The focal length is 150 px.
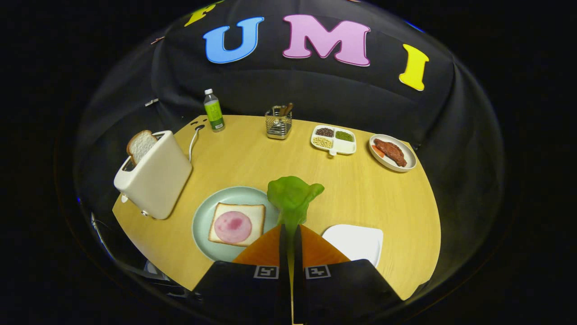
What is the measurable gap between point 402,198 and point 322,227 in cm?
24.6

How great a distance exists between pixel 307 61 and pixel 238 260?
0.672 meters

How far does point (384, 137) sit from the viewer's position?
1.599 feet

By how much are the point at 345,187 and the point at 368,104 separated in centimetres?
46.2

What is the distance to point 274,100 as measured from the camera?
61.2cm

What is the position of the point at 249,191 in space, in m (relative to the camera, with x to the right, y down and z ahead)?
(-0.094, 0.057, 0.314)

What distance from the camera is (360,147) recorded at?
477 millimetres

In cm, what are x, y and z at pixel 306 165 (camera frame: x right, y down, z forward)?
(3.9, -0.9, 41.7)

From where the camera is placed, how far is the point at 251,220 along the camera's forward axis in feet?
0.881

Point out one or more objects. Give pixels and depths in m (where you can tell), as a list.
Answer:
- cream toaster (155, 176)
- soft green lettuce leaf (293, 196)
- white bread slice (140, 145)
- white square tray (356, 241): 0.247 m
- light wooden bench (360, 189): 0.350 m
- pale green round plate (208, 215): 0.277 m

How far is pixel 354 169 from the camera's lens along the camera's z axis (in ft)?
1.320

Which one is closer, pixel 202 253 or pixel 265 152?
pixel 202 253

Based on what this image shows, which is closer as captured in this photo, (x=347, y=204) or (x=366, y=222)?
(x=366, y=222)

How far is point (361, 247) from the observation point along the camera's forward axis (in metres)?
0.235

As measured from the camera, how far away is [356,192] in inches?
13.64

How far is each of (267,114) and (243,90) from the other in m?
0.286

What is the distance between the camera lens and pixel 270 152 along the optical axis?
18.24 inches

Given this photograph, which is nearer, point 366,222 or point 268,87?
point 366,222
